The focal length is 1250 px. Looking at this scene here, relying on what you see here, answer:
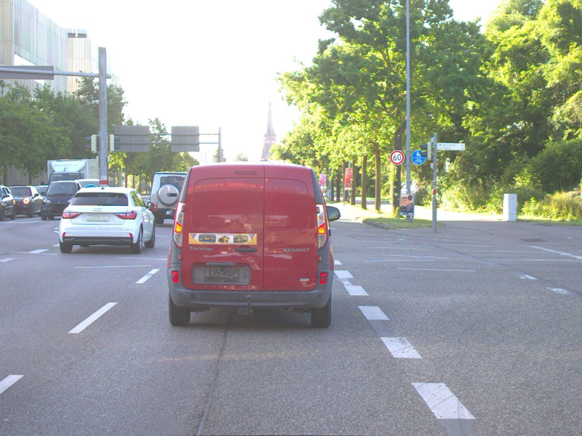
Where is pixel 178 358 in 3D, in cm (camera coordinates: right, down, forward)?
(-98, 121, 1078)

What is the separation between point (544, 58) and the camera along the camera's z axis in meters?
72.3

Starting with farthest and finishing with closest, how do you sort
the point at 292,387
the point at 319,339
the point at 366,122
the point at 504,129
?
the point at 504,129, the point at 366,122, the point at 319,339, the point at 292,387

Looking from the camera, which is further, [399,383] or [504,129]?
[504,129]

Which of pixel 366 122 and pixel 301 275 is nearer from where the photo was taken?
pixel 301 275

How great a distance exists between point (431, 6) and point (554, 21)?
17.1 meters

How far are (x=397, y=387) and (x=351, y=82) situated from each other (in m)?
50.0

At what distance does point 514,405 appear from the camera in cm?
870

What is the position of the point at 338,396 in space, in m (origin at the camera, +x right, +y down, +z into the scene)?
(0.34, 1.29, 9.05)

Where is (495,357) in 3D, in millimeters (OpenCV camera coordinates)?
(1824, 1241, 11151)

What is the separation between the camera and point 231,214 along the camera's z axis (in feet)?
40.7

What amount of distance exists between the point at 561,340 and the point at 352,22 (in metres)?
43.1

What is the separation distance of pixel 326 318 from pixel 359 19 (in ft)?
141

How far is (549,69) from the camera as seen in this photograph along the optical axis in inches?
2771

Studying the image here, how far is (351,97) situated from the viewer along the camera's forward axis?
5584cm

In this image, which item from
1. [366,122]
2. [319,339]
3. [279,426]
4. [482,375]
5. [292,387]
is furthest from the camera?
[366,122]

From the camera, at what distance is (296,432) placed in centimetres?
769

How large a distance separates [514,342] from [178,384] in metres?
4.14

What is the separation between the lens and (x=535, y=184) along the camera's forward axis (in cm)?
5815

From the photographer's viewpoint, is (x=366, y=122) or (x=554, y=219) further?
(x=366, y=122)

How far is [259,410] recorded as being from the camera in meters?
8.45

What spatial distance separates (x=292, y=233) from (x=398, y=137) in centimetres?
4775

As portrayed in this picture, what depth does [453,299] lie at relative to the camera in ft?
53.9
